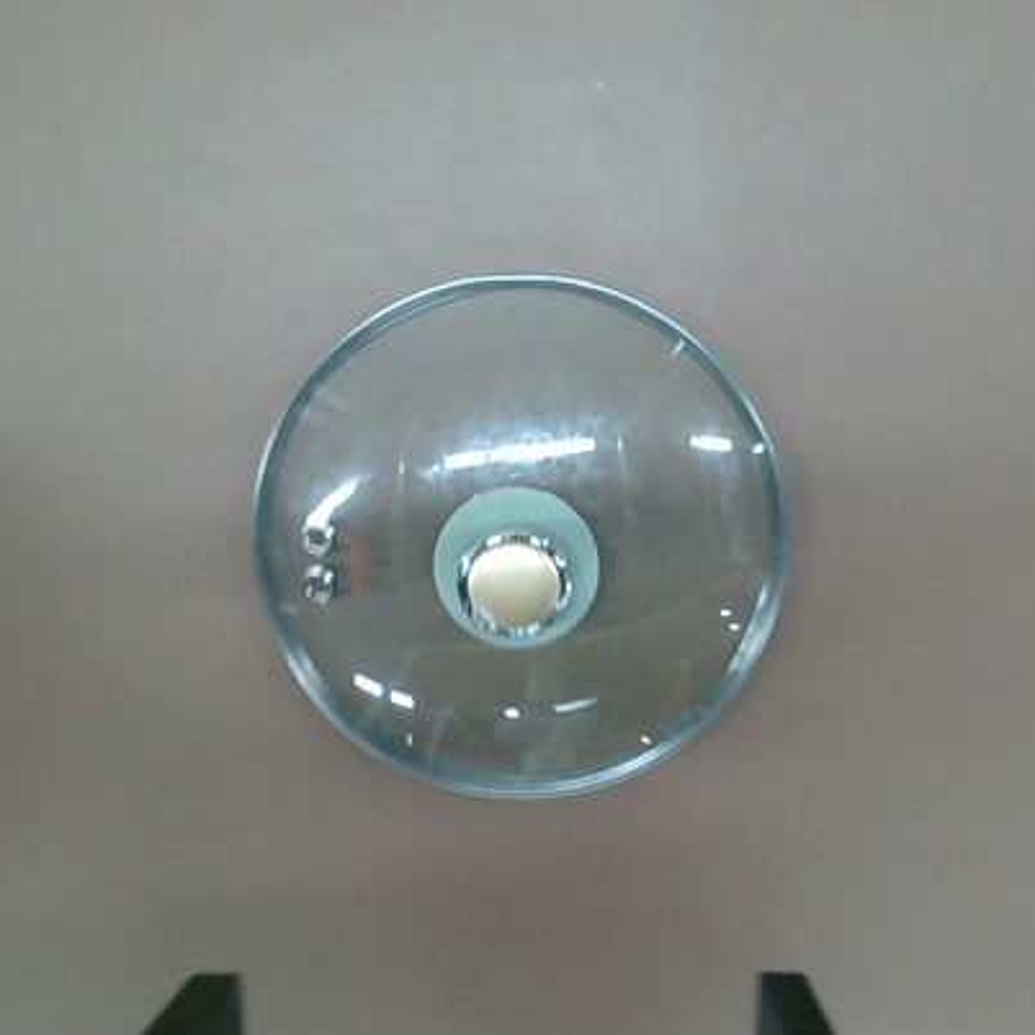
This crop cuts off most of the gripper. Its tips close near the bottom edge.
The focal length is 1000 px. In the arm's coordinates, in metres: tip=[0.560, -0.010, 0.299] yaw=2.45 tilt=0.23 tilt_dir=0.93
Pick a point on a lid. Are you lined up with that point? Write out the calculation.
Lid: at (523, 513)
Spot straight below the gripper: (530, 572)
Offset right in the picture ≈ -0.002 m
Offset up in the picture ≈ 0.022 m
Picture right, in the arm's axes = (cos(yaw), sin(yaw)) = (cos(2.45), sin(2.45)) = (-0.770, 0.638)
Picture up, in the arm's axes = (-sin(yaw), cos(yaw)) = (-0.638, -0.770)
Move = offset right * picture right + offset up * picture up = -0.002 * (-0.770, 0.638) + 0.022 * (-0.638, -0.770) = (-0.012, -0.018) m
New position = tip + move = (0.560, -0.010) + (-0.012, -0.018) = (0.548, -0.028) m
Length of the move = sqrt((-0.012)^2 + (-0.018)^2) = 0.022 m
Lined up (within 0.02 m)? 0.022 >= 0.02, so no
